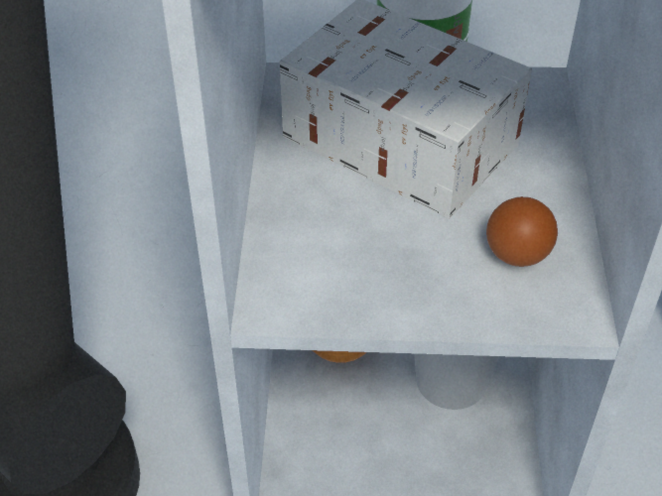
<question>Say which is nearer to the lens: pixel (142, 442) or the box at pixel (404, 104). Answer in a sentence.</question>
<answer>Of the two, pixel (142, 442) and the box at pixel (404, 104), the one nearest the camera is the box at pixel (404, 104).</answer>
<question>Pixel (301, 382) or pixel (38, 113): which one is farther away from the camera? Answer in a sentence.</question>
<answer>Looking at pixel (301, 382) and pixel (38, 113), the one further back is pixel (301, 382).</answer>
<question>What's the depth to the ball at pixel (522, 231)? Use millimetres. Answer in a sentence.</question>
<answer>The depth of the ball at pixel (522, 231) is 566mm.</answer>
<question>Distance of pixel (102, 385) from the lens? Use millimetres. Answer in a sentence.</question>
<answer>The depth of pixel (102, 385) is 660mm.</answer>
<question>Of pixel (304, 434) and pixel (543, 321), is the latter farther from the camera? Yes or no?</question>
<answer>no</answer>
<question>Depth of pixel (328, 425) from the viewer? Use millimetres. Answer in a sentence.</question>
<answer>The distance between the lens and pixel (328, 425) is 799mm.</answer>
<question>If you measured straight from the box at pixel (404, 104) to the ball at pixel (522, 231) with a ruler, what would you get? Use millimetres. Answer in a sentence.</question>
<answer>The distance from the box at pixel (404, 104) to the ball at pixel (522, 231) is 102mm.</answer>
